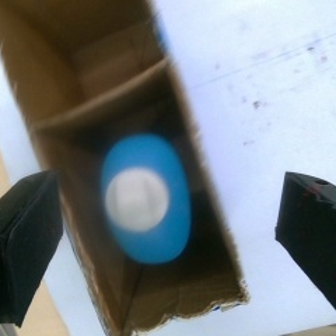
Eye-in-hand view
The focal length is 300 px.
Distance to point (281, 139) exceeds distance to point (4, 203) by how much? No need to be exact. 265 mm
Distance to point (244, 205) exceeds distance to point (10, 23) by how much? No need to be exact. 123 mm
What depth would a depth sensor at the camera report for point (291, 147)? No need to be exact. 338 mm
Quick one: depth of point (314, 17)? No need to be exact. 326 mm
